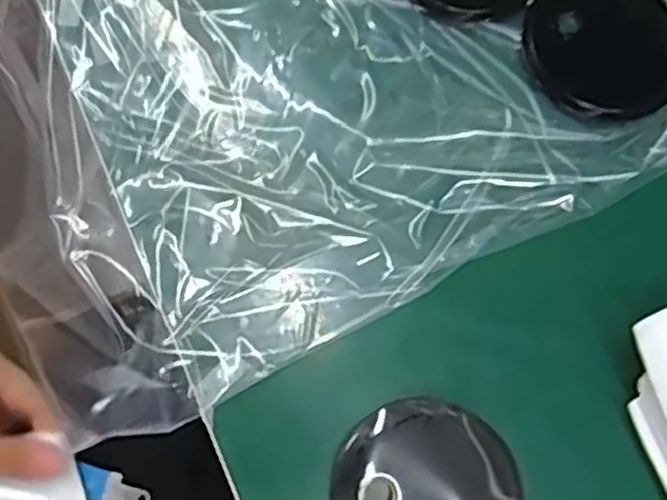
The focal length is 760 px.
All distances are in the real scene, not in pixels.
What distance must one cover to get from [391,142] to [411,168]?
0.053 ft

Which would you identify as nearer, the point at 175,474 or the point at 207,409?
the point at 207,409

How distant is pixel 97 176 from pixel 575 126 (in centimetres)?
22.2

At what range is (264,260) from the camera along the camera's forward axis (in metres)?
0.341

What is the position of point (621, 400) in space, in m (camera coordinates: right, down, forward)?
(0.124, 0.065, 0.333)

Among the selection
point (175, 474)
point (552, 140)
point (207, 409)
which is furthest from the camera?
point (175, 474)

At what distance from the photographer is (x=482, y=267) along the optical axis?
0.341 metres

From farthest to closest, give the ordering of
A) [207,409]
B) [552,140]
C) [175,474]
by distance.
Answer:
[175,474]
[552,140]
[207,409]

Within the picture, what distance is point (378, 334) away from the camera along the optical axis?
0.340 m

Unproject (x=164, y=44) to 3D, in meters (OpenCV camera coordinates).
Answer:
(-0.080, -0.097, 0.358)

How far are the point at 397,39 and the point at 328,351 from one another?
153 millimetres

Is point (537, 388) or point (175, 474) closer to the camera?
point (537, 388)

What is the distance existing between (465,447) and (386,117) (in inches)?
6.01

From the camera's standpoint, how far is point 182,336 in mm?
331

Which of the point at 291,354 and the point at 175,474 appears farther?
the point at 175,474

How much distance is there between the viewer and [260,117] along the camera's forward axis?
35.3 cm

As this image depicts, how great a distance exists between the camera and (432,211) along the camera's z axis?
1.146 ft

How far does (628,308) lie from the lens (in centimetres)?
33.4

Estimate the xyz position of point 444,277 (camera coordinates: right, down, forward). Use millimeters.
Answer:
(50, 12, 342)

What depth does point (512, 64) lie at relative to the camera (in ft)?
1.199

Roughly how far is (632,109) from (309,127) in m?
0.151

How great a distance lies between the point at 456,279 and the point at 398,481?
9.0 cm

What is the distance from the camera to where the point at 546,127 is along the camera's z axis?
1.169 feet
